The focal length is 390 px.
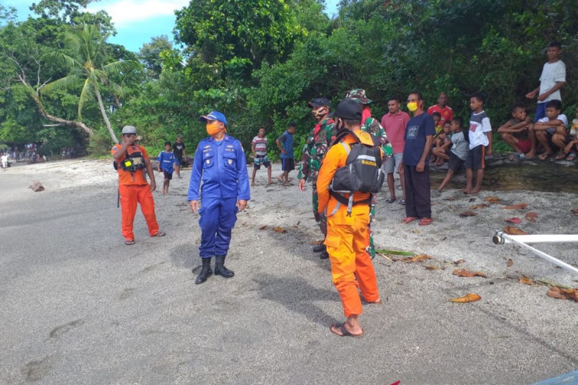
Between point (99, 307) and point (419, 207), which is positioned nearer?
point (99, 307)

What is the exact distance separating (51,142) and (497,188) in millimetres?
41284

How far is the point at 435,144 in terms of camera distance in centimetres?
863

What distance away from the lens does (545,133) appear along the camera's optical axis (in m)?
7.20

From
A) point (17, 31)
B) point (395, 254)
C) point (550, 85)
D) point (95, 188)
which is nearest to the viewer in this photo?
point (395, 254)

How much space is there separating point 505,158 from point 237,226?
5.51 meters

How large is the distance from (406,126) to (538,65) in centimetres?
523

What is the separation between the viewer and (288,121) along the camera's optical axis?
14734 millimetres

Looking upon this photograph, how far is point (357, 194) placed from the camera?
314cm

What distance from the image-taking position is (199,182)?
4586 millimetres

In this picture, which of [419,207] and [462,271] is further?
[419,207]

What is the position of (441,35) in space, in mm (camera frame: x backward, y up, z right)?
(-9891, 3972, 3874)

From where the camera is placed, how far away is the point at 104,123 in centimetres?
3603

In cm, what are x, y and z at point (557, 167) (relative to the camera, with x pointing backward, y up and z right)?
(-685, 44, 470)

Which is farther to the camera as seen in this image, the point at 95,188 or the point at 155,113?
the point at 155,113

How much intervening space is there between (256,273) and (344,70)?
10.5 metres

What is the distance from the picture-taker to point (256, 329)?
3.34 meters

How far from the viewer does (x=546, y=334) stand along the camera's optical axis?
2936 mm

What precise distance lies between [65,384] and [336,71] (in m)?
12.6

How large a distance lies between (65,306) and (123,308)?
0.68 metres

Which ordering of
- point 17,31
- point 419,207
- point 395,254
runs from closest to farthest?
point 395,254 → point 419,207 → point 17,31

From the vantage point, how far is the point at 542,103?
7148 millimetres

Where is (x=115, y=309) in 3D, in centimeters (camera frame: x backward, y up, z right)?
(-397, -119, -176)
